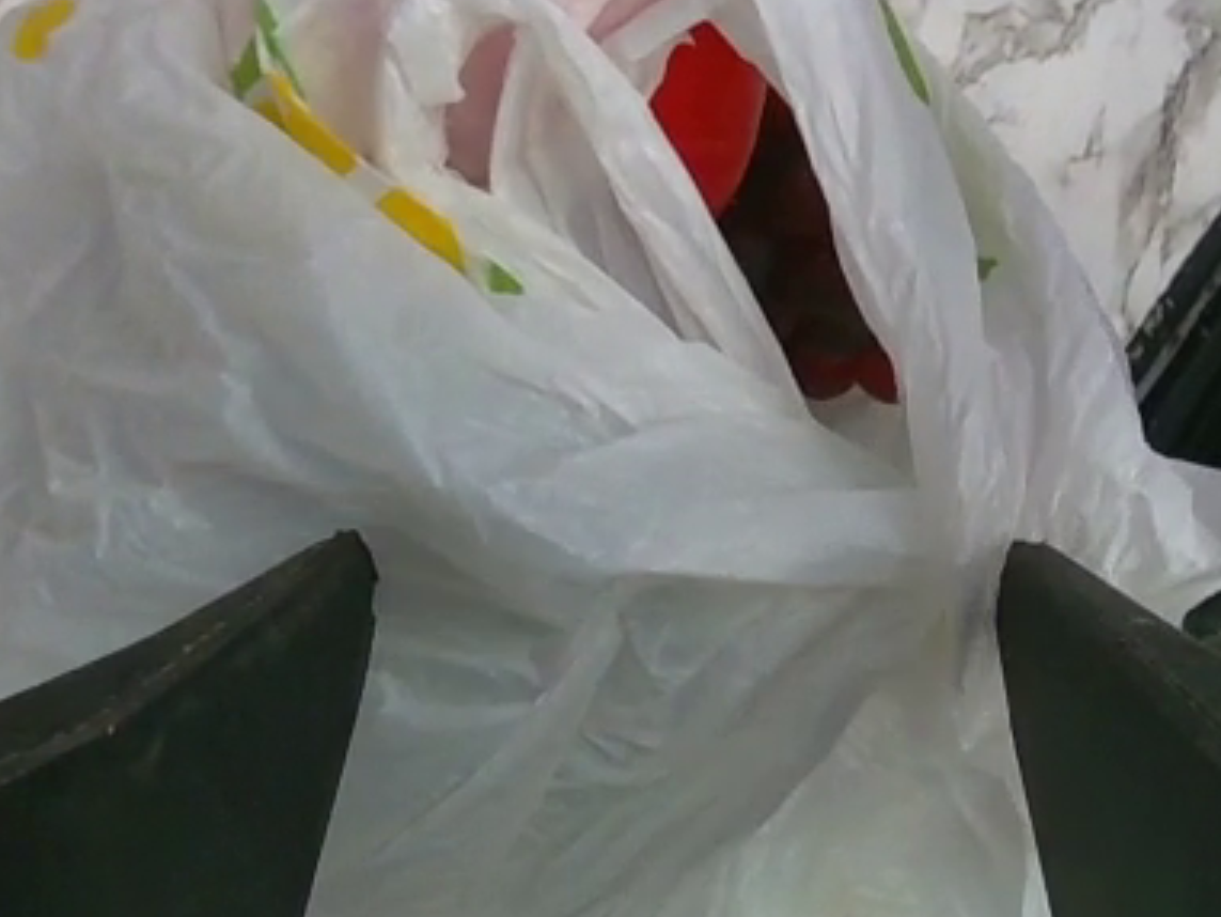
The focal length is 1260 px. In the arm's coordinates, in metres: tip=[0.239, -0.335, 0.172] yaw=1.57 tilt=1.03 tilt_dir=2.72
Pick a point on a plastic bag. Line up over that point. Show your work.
Plastic bag: at (681, 822)
Going straight down, the gripper lands at: (682, 577)
Error right in the picture: about 0.004 m
Error up in the picture: about -0.031 m
Picture right, in the arm's axes = (cos(yaw), sin(yaw)) = (cos(1.57), sin(1.57)) = (0.001, 1.000)
Picture up, in the arm's axes = (-sin(yaw), cos(yaw)) = (-1.000, 0.001)
Move = error right * picture right + error up * picture up = 0.004 * (0.001, 1.000) + (-0.031) * (-1.000, 0.001) = (0.031, 0.004) m
Target = tip + move = (0.239, -0.335) + (0.031, 0.004) = (0.270, -0.331) m
Length of the move = sqrt(0.031^2 + 0.004^2) = 0.031 m
Already lined up (within 0.02 m)? 0.031 >= 0.02, so no
